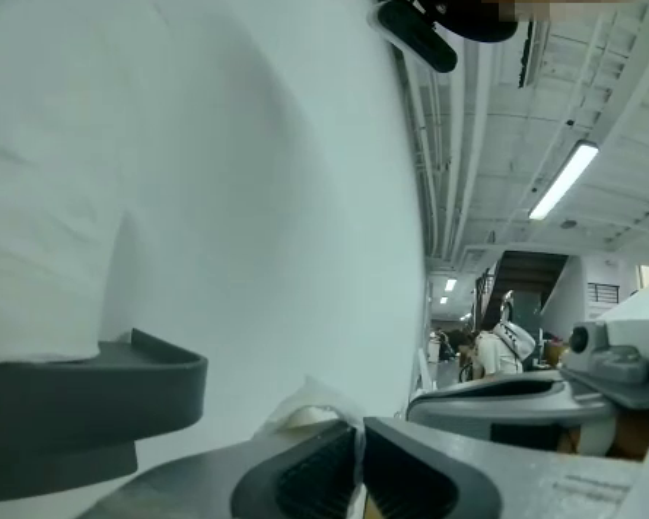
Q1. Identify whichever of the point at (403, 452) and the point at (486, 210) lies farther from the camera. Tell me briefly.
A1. The point at (486, 210), by depth.

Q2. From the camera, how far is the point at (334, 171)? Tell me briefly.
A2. Maybe 39.1cm.

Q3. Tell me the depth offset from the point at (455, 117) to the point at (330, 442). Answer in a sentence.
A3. Depth difference is -119.7cm.

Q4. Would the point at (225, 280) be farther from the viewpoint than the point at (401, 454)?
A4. Yes.

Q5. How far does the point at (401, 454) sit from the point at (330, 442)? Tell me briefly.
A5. Straight line: 2.8cm.

